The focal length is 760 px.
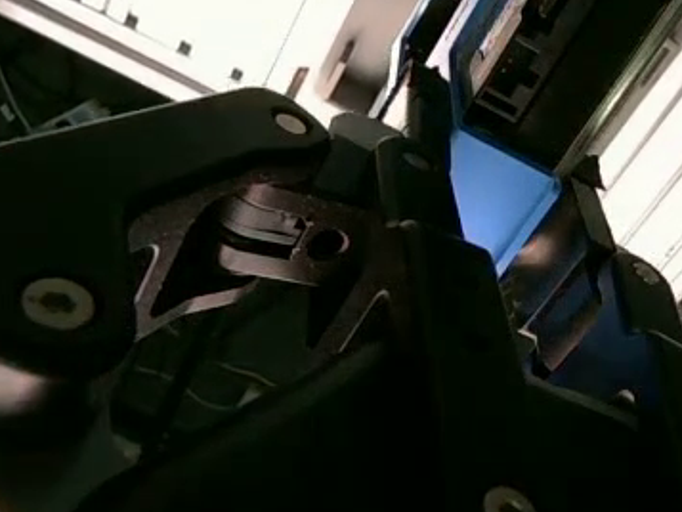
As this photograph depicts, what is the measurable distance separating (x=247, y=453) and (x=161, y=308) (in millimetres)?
36

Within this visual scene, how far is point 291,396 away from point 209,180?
3.0 centimetres

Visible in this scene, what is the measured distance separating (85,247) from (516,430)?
0.150ft

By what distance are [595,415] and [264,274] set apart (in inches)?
1.94

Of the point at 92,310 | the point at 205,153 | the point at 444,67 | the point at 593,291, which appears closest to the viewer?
the point at 92,310

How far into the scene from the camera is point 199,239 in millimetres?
106

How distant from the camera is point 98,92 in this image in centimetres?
148.4

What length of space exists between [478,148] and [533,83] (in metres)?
0.02

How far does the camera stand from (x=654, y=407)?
8.9 cm

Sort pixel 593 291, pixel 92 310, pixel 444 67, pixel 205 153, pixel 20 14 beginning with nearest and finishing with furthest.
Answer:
pixel 92 310, pixel 205 153, pixel 593 291, pixel 444 67, pixel 20 14

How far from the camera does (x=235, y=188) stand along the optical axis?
99mm

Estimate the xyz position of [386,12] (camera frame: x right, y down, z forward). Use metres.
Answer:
(0.031, -0.163, 0.496)

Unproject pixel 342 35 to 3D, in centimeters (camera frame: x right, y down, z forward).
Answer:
(0.2, -15.1, 51.1)

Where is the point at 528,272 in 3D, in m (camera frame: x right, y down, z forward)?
(0.035, 0.003, 0.139)

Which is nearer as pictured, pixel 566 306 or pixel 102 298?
pixel 102 298

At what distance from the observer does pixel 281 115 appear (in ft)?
0.36

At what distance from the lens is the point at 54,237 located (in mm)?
77

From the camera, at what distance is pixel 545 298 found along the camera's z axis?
131mm

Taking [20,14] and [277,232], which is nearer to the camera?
[277,232]

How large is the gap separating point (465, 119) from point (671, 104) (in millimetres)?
438

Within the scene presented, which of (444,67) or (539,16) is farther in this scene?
(444,67)

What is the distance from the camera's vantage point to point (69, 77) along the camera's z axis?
1475 mm

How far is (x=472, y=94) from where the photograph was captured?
136 mm
